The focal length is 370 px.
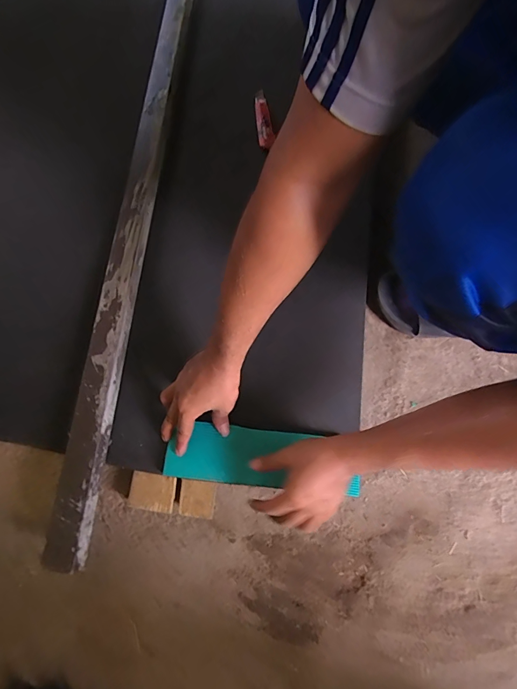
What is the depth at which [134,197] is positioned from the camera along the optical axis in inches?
26.95

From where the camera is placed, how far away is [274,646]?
0.520 meters

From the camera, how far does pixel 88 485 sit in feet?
1.776

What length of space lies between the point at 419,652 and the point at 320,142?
63.5cm

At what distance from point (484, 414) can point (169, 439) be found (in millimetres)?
417

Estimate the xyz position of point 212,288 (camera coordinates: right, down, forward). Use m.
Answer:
(-0.084, -0.103, 0.693)

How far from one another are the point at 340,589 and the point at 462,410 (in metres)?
0.327

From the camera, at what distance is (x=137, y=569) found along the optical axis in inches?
21.88

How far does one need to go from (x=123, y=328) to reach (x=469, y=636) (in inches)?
26.44

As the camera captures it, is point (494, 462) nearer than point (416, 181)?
No

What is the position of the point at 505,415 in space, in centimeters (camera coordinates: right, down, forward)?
(24.7, 7.1, 37.3)

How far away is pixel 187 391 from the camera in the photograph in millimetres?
508

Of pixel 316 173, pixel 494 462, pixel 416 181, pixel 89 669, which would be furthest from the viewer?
pixel 89 669

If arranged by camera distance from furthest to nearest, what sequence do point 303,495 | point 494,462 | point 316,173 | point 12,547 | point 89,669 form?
1. point 12,547
2. point 89,669
3. point 303,495
4. point 494,462
5. point 316,173

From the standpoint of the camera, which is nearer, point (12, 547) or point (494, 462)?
point (494, 462)

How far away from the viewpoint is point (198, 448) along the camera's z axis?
0.555 metres

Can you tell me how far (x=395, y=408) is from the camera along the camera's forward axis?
0.608 m

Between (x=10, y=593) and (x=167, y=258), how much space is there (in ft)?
1.890

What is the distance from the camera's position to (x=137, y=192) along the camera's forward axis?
689 mm

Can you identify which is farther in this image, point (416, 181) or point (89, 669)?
point (89, 669)

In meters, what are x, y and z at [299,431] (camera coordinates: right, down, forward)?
(0.061, 0.131, 0.564)

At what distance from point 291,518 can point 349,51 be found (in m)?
0.485

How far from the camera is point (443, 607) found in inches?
20.41
